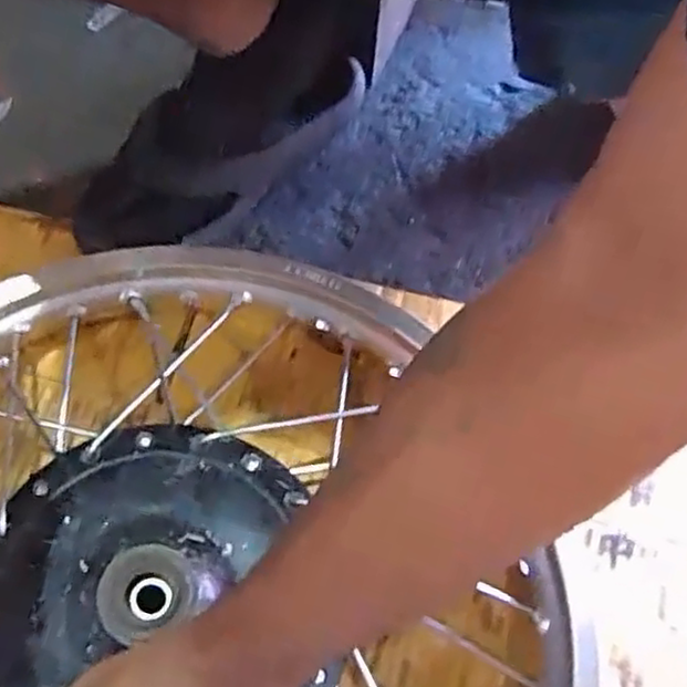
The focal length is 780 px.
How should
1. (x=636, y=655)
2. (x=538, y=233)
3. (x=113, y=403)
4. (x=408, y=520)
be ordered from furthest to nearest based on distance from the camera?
(x=538, y=233)
(x=113, y=403)
(x=636, y=655)
(x=408, y=520)

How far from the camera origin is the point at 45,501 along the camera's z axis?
401 mm

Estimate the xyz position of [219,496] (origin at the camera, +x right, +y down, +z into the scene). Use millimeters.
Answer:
(-68, 82, 408)

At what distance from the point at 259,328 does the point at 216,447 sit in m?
0.133

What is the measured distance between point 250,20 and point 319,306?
0.172 meters

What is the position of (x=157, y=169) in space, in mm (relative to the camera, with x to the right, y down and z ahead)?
(-129, -116, 534)

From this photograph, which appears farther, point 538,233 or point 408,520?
point 538,233

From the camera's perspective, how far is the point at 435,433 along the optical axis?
25.6cm

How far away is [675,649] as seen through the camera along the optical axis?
45.3 centimetres

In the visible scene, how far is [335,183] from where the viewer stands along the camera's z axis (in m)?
0.632

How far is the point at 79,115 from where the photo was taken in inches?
25.57

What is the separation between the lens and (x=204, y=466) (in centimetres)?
41.9

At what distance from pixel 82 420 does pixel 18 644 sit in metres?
0.169

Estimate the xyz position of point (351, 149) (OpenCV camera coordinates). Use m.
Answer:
(0.002, -0.152, 0.650)

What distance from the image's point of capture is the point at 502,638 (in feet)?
1.477

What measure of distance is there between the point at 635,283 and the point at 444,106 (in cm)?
48.5

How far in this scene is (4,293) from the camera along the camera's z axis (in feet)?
1.578

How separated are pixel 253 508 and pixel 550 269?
0.737 ft

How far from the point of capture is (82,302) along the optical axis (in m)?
0.499

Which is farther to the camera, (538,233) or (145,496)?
(538,233)

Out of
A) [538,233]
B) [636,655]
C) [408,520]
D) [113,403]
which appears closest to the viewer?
[408,520]

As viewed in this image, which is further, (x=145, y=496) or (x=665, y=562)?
(x=665, y=562)
